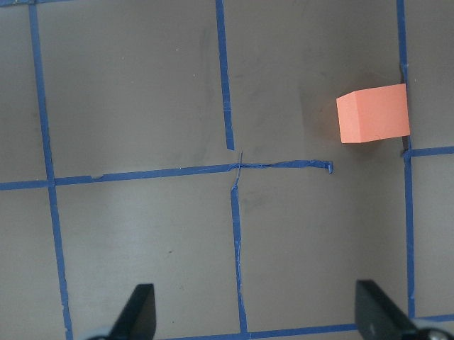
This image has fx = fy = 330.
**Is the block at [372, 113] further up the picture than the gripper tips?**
Yes.

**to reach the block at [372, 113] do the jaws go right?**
Yes.

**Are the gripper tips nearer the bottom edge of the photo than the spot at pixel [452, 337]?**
No.

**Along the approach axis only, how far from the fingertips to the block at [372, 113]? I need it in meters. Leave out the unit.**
0.232

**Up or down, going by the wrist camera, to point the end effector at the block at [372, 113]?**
up

